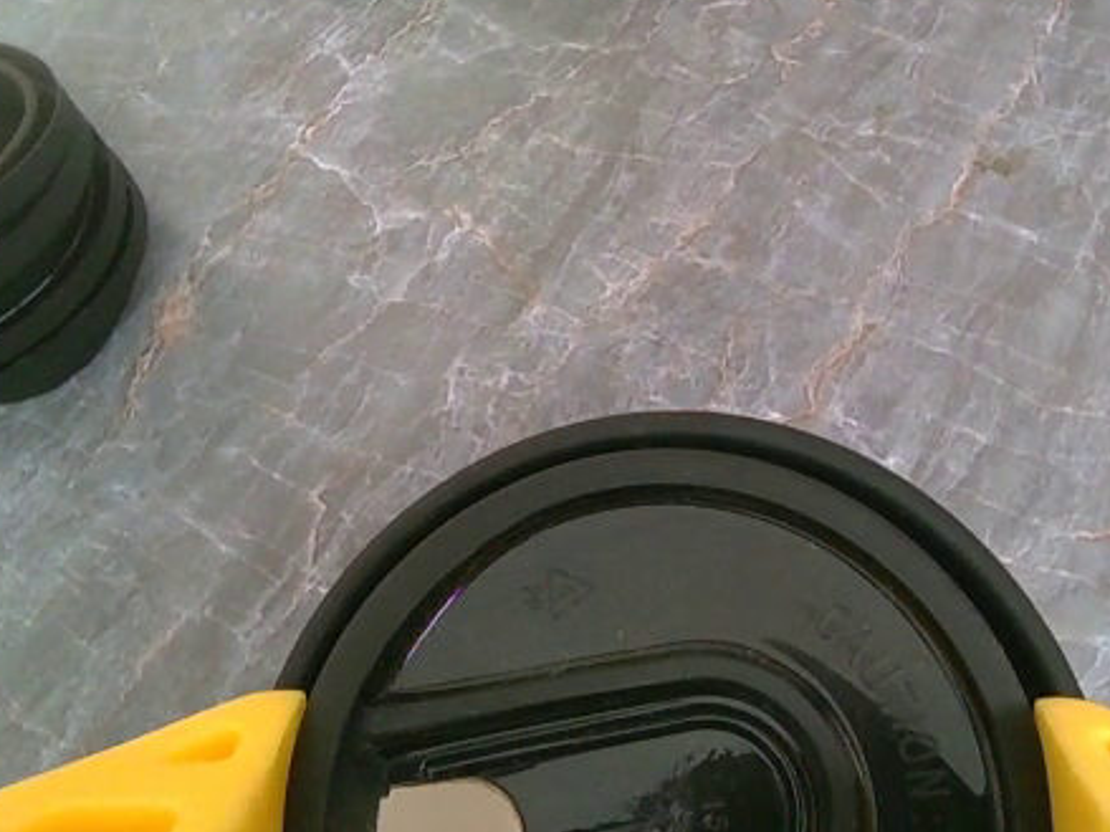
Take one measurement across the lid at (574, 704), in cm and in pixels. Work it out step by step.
True size ≈ 6.6 cm
Edge pixels: (309, 704), (1030, 704)
Size in the image = 1030 - 309 = 721 px
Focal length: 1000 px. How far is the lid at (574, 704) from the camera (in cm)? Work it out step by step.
Distance = focal length * true size / size in the image = 1000 * 6.6 / 721 = 9.2 cm
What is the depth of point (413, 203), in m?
0.288
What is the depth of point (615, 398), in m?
0.260
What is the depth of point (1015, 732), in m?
0.090
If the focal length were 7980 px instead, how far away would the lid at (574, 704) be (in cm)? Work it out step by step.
Distance = focal length * true size / size in the image = 7980 * 6.6 / 721 = 73.0 cm
